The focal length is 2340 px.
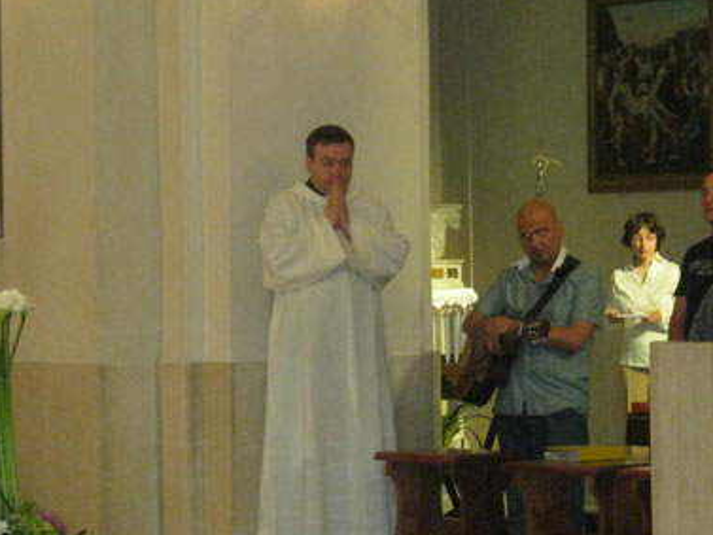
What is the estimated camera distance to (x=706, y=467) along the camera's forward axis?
608cm

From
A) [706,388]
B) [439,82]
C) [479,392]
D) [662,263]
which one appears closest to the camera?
[706,388]

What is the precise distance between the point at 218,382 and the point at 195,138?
3.58 feet

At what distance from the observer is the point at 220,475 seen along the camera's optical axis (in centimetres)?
1034

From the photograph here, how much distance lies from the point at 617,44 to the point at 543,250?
20.5 feet

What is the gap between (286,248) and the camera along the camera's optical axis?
9.94 metres

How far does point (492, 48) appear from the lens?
16585 millimetres

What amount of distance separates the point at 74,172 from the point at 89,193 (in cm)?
16

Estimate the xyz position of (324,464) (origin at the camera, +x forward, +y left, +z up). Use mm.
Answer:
(9964, 138, -840)

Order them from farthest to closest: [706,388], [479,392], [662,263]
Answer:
[662,263]
[479,392]
[706,388]

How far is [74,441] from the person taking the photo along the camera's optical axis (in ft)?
34.3

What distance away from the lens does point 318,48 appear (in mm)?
10525

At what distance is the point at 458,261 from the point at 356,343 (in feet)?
18.7

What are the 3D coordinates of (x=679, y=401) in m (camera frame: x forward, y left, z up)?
(6.16, -0.86, -0.36)

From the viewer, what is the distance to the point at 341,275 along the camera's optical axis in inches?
395

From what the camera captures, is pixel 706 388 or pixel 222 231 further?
pixel 222 231

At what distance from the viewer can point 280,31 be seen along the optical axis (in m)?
10.4

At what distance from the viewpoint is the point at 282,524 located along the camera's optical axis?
9935 mm

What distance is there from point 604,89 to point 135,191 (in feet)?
19.6

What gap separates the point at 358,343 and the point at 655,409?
3895mm

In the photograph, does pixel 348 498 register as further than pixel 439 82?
No

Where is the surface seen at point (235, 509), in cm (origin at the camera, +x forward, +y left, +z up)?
(1028, 53, -107)
